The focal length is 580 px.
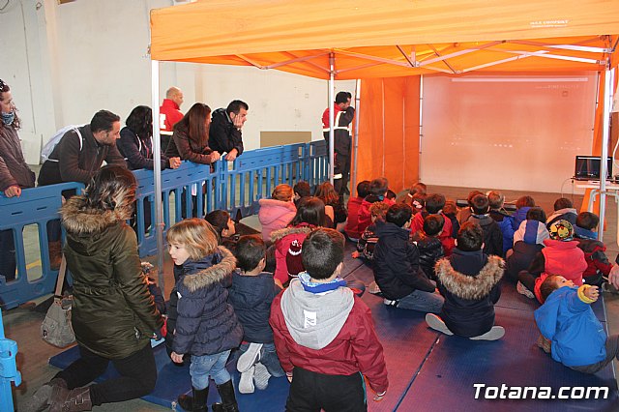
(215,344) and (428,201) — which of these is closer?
(215,344)

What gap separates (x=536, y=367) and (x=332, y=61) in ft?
16.0

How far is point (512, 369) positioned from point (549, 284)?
896 millimetres

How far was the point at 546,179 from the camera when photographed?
11125mm

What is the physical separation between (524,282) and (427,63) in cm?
246

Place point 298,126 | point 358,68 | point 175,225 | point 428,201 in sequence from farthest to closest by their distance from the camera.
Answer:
1. point 298,126
2. point 358,68
3. point 428,201
4. point 175,225

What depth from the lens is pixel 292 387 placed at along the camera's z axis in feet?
9.53

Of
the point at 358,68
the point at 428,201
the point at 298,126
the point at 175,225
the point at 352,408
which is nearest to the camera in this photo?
the point at 352,408

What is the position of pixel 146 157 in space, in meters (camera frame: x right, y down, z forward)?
(-1.85, -0.56, 6.61)

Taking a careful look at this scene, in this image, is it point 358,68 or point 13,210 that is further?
point 358,68

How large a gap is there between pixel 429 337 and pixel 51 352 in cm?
292

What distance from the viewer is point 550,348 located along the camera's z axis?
428cm

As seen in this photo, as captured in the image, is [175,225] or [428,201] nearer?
[175,225]

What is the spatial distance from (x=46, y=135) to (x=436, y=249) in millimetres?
13451

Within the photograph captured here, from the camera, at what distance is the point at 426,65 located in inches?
263

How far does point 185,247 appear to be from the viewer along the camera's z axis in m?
3.31

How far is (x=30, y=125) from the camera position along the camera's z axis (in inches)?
635

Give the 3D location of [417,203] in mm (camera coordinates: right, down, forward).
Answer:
(1256, -28, 6766)

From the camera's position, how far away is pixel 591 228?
5.57 metres

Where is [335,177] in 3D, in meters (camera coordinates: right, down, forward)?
(0.40, -0.45, 9.06)

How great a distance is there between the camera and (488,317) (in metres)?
4.47

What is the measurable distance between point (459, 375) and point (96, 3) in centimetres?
1422

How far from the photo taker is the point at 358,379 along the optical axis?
2.87 m
